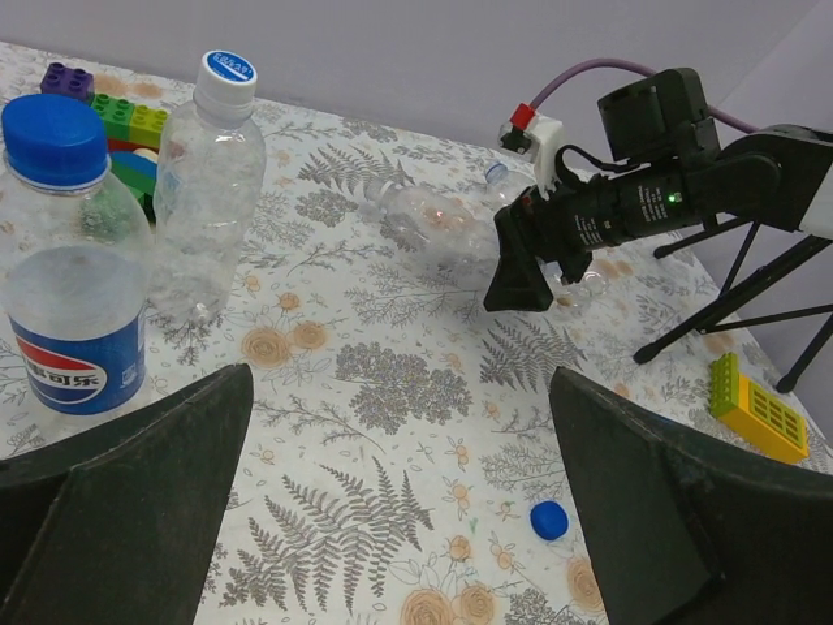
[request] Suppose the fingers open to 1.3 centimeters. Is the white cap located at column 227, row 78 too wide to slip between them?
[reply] Yes
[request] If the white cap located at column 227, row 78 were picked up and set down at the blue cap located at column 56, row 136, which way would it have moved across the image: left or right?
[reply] Left
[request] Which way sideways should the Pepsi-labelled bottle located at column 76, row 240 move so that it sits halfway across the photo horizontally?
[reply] Right
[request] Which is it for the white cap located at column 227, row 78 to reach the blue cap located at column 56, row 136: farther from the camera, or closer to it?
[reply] Closer
